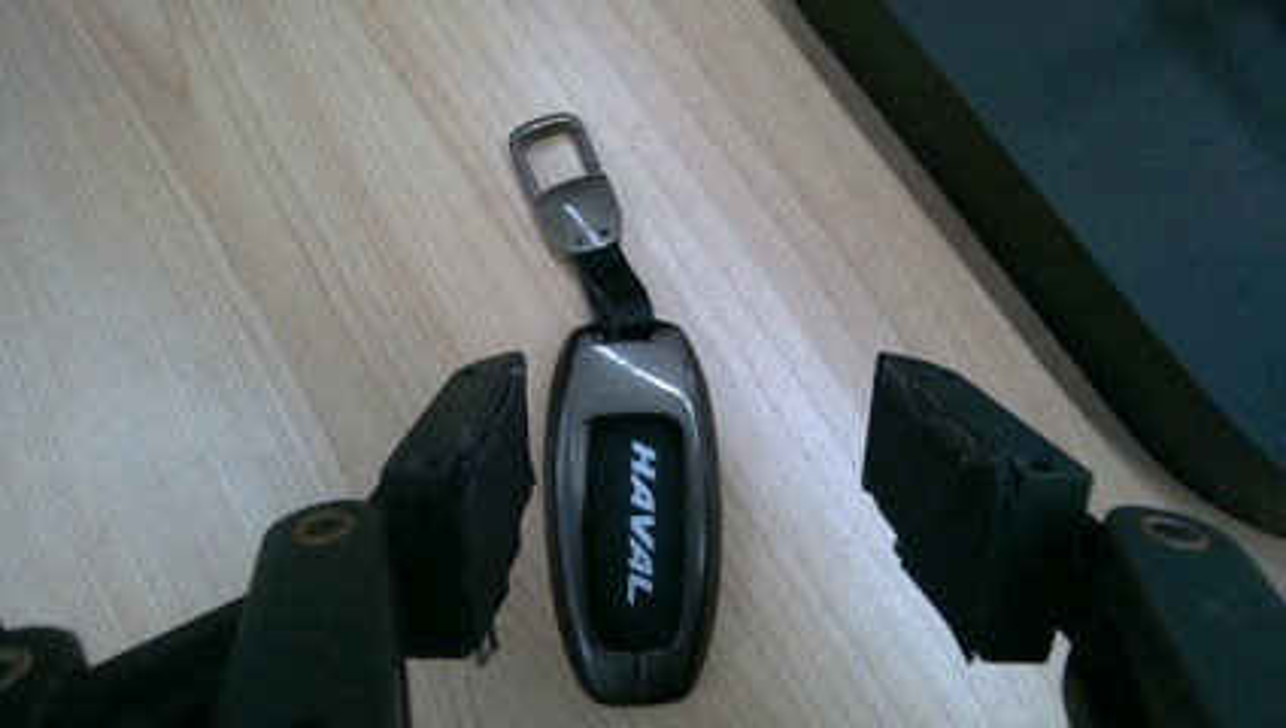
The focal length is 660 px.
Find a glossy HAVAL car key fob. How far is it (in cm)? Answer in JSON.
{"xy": [632, 453], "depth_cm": 15.3}
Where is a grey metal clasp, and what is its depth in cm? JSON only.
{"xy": [577, 207], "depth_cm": 17.3}
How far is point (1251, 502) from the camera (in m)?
0.157
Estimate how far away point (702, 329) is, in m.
0.176
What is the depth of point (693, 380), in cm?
15.6
